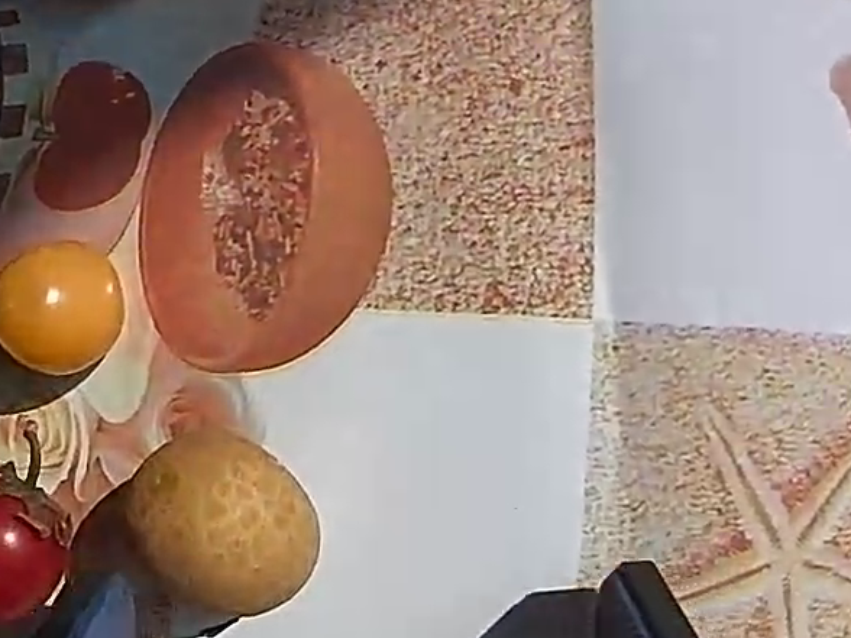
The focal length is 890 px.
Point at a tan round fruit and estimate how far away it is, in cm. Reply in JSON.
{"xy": [219, 518], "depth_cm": 11.4}
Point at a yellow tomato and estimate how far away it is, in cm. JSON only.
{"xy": [58, 310], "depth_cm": 12.8}
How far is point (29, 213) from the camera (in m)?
0.15
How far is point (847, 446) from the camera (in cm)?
12.2
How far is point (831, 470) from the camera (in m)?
0.12
